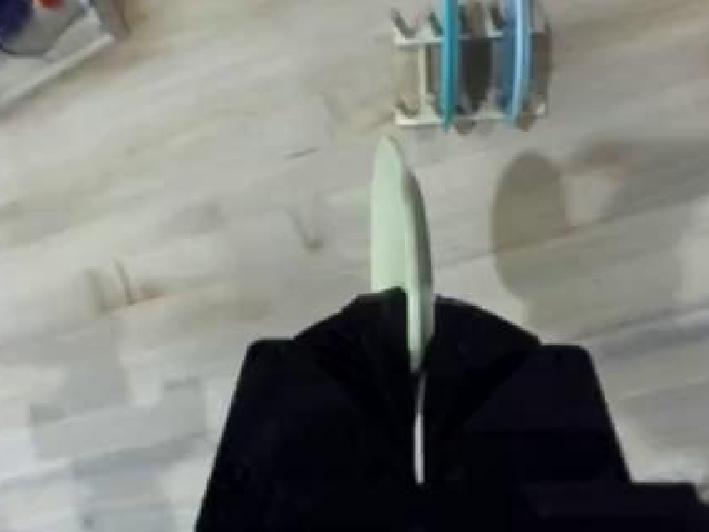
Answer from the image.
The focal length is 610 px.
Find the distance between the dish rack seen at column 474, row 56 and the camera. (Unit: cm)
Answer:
51.0 cm or so.
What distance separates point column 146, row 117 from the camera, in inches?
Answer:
I'd say 24.1 in.
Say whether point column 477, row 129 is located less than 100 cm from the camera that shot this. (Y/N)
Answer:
Y
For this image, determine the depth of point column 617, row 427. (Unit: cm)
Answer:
Somewhere near 49.5 cm.
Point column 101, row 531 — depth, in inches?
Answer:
Depth: 25.4 in.
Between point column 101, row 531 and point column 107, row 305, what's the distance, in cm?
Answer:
It comes to 23.0 cm.
